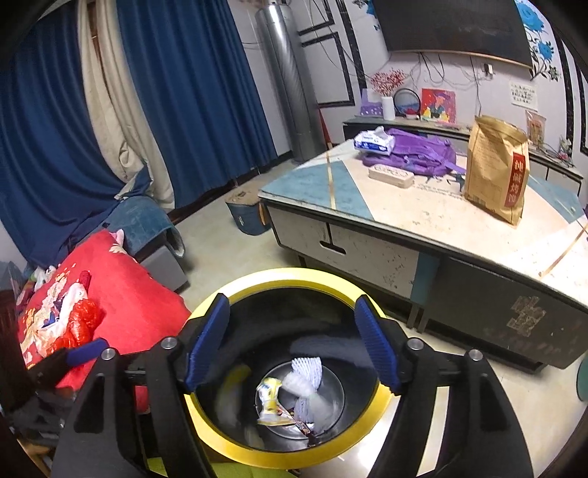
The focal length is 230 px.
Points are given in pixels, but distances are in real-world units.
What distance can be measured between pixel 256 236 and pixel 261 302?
1093mm

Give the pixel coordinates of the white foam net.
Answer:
[307,386]

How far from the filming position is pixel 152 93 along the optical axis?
1267 millimetres

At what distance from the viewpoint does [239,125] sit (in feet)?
6.379

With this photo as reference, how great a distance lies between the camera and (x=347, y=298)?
29.0 centimetres

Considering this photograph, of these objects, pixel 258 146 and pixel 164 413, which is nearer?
pixel 164 413

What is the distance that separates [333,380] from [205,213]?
1.817m

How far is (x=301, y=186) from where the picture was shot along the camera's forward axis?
795 mm

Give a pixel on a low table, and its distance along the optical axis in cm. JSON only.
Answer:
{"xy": [423, 221], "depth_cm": 48.9}

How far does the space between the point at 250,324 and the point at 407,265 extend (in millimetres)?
425

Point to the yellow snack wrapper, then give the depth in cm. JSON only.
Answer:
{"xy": [270, 399], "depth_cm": 36.2}

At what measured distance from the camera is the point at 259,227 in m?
1.389

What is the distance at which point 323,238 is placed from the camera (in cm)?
74.4

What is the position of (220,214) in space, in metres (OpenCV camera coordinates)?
(-0.598, -0.225, 1.805)

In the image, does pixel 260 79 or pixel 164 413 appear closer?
pixel 164 413

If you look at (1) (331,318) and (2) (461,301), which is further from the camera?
(2) (461,301)

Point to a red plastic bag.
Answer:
(83, 322)

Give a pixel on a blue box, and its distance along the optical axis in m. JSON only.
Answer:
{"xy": [246, 217], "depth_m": 1.342}

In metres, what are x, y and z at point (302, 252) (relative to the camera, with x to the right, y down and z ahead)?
(0.041, 0.042, 0.906)

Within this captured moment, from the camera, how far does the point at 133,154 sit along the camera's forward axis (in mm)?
1310

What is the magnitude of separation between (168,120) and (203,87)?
0.436m

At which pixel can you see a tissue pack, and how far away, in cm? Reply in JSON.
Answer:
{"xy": [373, 140], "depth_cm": 78.1}

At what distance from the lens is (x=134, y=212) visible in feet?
3.281
